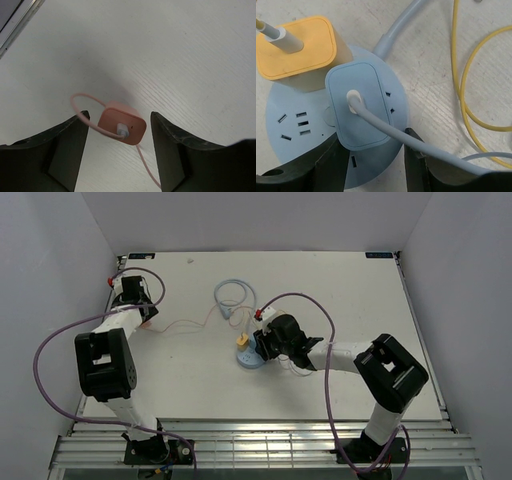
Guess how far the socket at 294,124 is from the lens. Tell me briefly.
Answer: The socket at 294,124 sits about 153 mm away.
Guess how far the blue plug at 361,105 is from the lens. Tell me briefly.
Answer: The blue plug at 361,105 sits about 104 mm away.
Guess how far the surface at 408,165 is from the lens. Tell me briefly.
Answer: The surface at 408,165 sits about 110 mm away.
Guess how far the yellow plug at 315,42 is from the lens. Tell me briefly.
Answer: The yellow plug at 315,42 sits about 122 mm away.
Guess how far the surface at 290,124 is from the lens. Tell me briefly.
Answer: The surface at 290,124 sits about 153 mm away.
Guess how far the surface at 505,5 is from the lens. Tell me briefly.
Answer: The surface at 505,5 sits about 174 mm away.
